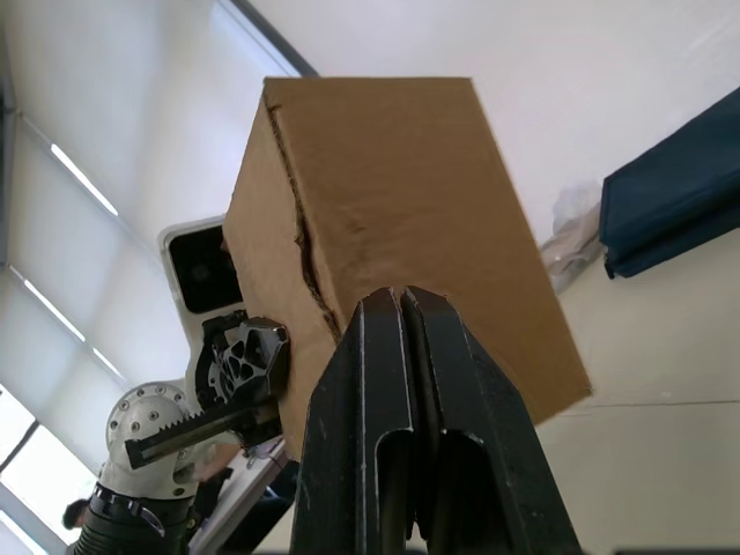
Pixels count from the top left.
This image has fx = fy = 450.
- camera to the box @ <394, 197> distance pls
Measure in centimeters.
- 12.0 centimeters, roughly.
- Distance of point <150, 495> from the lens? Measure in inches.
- 10.8 inches.
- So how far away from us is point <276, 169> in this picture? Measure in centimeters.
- 11.6 centimeters.
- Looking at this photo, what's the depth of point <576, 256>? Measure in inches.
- It's roughly 23.2 inches from the lens.
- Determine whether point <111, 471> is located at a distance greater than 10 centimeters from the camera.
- Yes.
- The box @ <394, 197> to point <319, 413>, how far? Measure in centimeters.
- It's about 7.0 centimeters.
